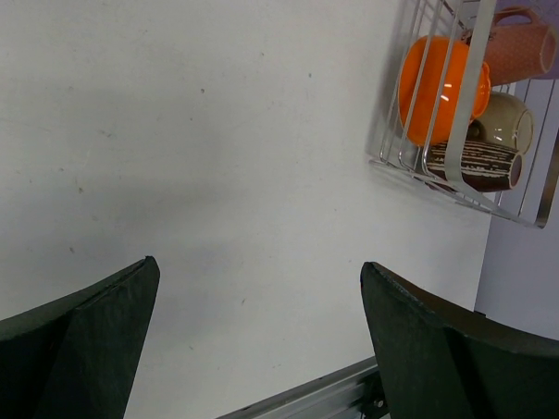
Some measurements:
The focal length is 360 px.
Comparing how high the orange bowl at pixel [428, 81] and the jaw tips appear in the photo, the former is higher.
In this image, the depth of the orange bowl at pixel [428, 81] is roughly 13.8 inches.
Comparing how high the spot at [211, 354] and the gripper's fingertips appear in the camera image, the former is lower.
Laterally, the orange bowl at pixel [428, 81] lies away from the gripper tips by 6.1 inches right.
